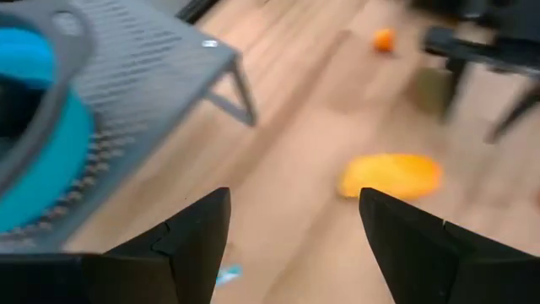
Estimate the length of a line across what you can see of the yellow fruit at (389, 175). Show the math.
Physical size: about 11.7 cm
Opposite edges: (341, 174), (442, 178)
Apparent size = sqrt((442 - 341)^2 + (178 - 174)^2) = 101 px
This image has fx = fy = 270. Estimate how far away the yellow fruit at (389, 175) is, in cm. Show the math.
Depth = focal length * physical size / apparent size = 270 * 11.7 / 101 = 31.3 cm
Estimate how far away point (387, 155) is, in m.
0.33
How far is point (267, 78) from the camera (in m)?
0.45
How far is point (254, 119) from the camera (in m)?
0.41
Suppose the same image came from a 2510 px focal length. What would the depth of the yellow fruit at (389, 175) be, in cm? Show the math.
Depth = focal length * physical size / apparent size = 2510 * 11.7 / 101 = 290.8 cm
